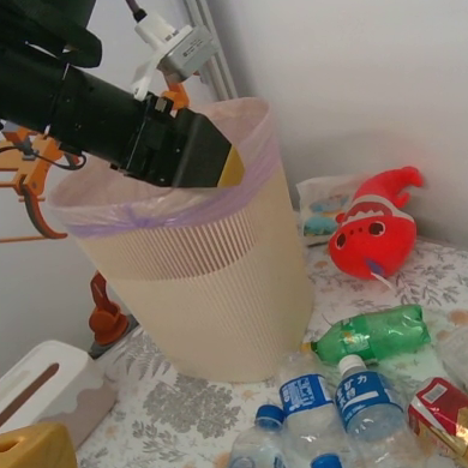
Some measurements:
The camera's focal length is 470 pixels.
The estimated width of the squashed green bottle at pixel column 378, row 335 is 2 inches.
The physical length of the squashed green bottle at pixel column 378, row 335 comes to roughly 5 inches.
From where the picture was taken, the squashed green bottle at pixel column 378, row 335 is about 22 inches away.
